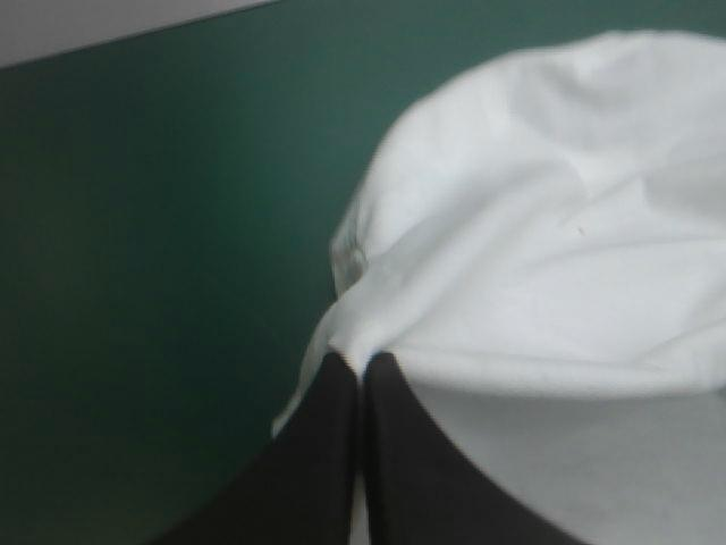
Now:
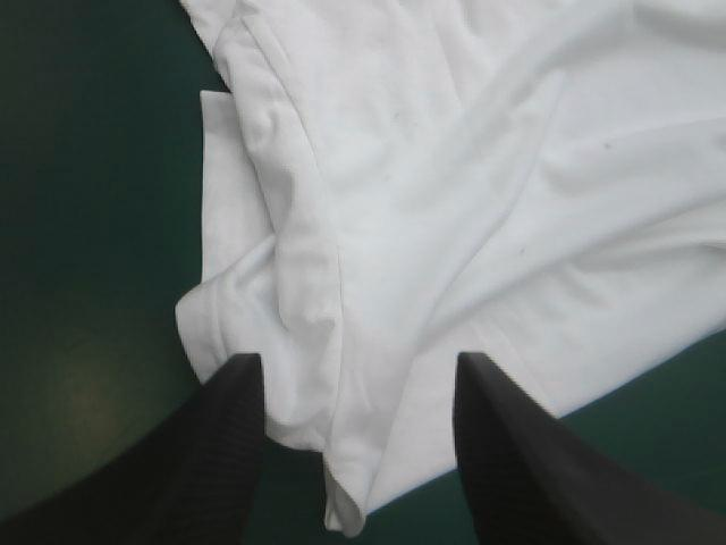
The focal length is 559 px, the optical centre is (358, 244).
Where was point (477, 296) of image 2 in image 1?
out of view
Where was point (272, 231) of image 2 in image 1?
out of view
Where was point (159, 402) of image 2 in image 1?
out of view
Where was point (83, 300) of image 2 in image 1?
out of view
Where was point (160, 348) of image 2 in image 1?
out of view
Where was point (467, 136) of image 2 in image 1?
out of view
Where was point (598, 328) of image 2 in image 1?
out of view
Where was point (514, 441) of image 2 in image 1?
on the gripper
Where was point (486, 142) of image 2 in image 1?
out of view
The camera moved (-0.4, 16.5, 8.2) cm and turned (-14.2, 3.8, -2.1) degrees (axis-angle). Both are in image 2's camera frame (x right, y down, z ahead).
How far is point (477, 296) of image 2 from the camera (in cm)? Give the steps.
Same point in image 1: out of view, so can't triangulate
Depth by eye ≈ 29.8 cm
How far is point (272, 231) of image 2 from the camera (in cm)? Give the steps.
Same point in image 1: out of view, so can't triangulate
Depth by eye ≈ 29.4 cm
